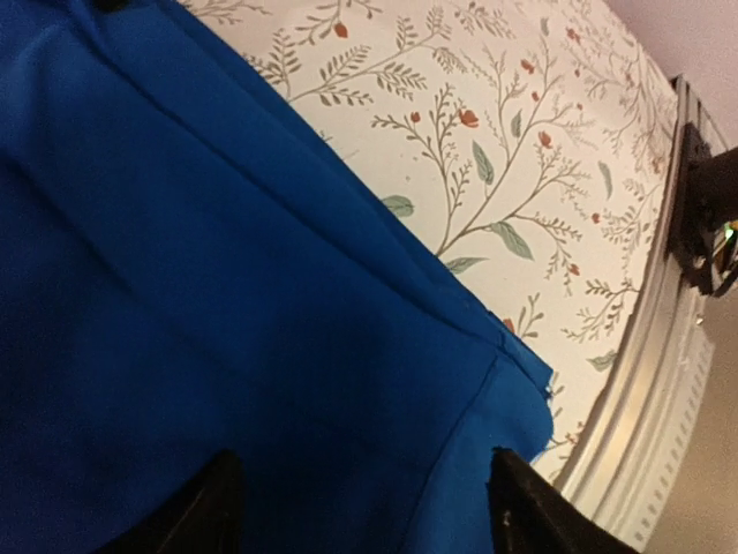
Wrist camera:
Input: What distance is the spot at (x=522, y=128) from the camera at? No need to be exact.
Output: 8 inches
Input: What distance is the spot at (x=429, y=236) from the camera at? No need to be exact.
Output: 7 inches
Input: What distance is the spot at (x=233, y=192) from the camera at? No need to be exact.
Output: 6 inches
Input: What distance is the spot at (x=233, y=337) from the camera at? No need to be exact.
Output: 5 inches
Input: What distance is the spot at (x=218, y=166) from the camera at? No need to be exact.
Output: 5 inches
Input: What distance is the spot at (x=503, y=259) from the camera at? No need to be exact.
Output: 7 inches
